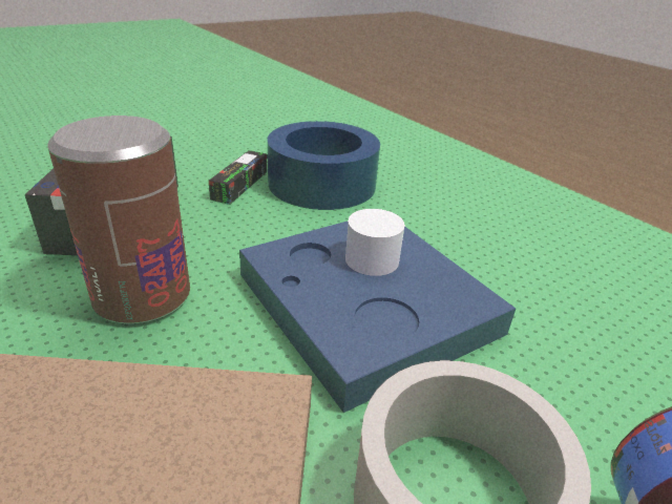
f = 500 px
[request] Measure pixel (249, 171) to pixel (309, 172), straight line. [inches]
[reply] around 2.9 inches
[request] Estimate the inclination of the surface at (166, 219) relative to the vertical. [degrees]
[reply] around 0°
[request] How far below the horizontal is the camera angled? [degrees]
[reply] around 34°
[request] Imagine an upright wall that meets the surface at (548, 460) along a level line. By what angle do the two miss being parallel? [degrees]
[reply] around 0°
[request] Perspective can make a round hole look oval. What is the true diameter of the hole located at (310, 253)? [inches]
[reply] around 1.2 inches
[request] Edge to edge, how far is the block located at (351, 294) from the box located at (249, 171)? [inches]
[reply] around 4.3 inches
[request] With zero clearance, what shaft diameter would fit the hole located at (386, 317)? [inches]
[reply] around 1.6 inches
